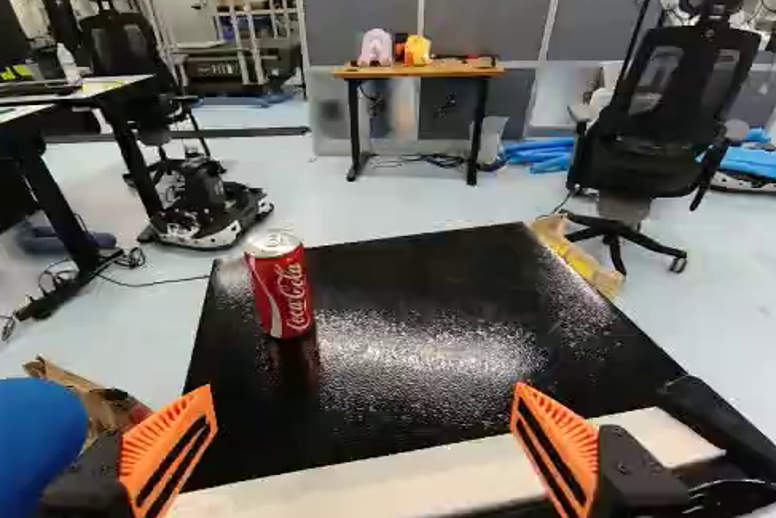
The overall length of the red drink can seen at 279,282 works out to 10.9 cm.
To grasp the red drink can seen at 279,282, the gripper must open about 5.5 cm.
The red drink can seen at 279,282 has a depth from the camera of 36.8 cm.
